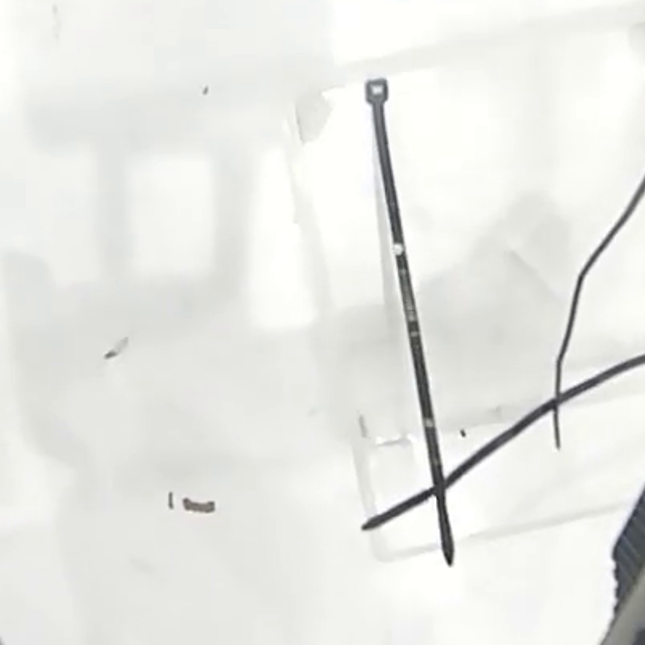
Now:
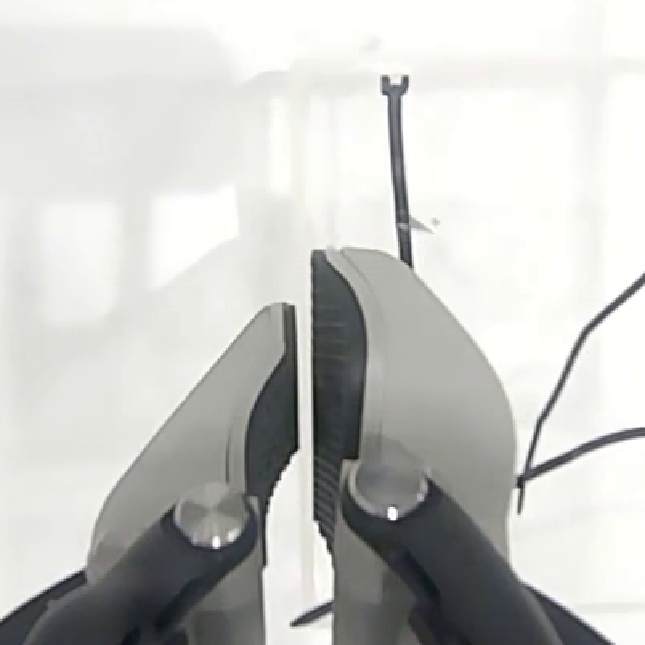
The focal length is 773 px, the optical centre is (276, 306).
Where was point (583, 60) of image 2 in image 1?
[352, 338]
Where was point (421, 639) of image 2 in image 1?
on the gripper
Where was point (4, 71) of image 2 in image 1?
out of view
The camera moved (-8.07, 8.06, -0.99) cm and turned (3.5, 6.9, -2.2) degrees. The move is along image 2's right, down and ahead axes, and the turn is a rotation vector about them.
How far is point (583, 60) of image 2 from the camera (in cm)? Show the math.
In image 1: (352, 338)
Lens distortion: small
With the camera's turn undone = (352, 338) rotated by (-3.5, -6.9, 2.2) degrees = (257, 386)
Shift in x = 257 - 583 = -326 px
Pixels from centre = 257 - 276 = -19 px
Depth = (focal length × move right - pixels from centre × move ahead) / shift = (773 × (-8.07) - (-19) × (-0.99)) / (-326) = (-6238.11 - 18.81) / (-326) = -6256.92 / (-326) = 19.2 cm
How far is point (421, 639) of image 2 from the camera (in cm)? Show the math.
In image 1: it moves with the camera, so can't triangulate
Depth ≈ 7.6 cm
